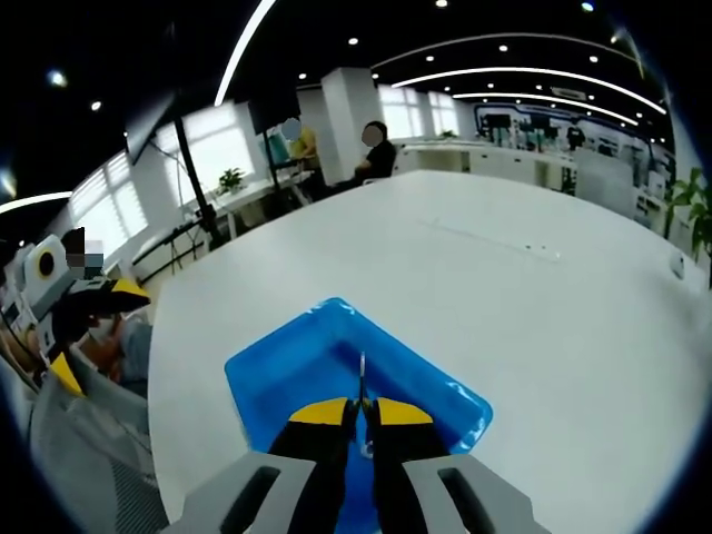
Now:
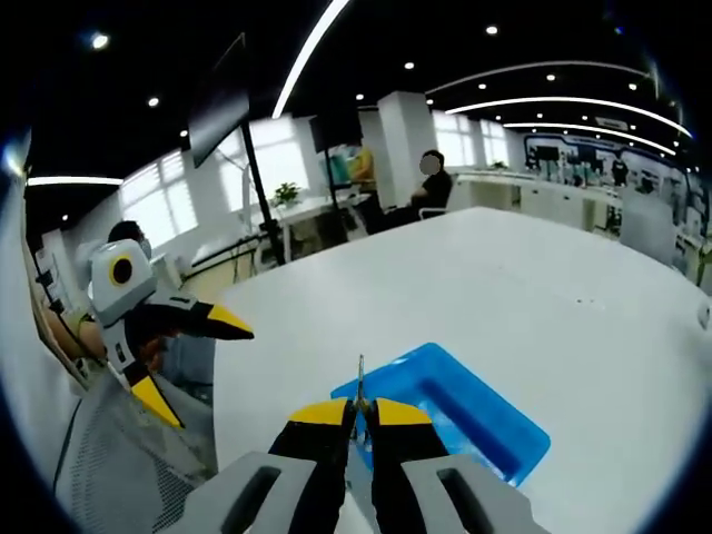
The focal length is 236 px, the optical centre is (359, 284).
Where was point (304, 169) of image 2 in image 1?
[248, 154]
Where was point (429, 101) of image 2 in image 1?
[375, 76]
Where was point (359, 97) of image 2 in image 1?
[302, 76]
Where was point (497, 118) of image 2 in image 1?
[446, 89]
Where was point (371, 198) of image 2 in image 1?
[314, 175]
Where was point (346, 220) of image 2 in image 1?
[293, 201]
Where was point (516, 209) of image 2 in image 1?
[465, 172]
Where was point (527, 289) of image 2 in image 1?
[466, 239]
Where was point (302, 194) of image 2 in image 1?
[246, 179]
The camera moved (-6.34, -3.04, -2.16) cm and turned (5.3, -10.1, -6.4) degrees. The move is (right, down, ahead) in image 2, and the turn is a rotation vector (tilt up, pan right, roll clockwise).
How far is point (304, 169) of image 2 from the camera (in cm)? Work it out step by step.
Match in image 1: (248, 154)
Lens distortion: too large to triangulate
Estimated depth ≈ 372.8 cm
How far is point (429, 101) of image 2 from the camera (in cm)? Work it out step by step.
Match in image 1: (375, 76)
Lens distortion: too large to triangulate
Estimated depth ≈ 359.0 cm
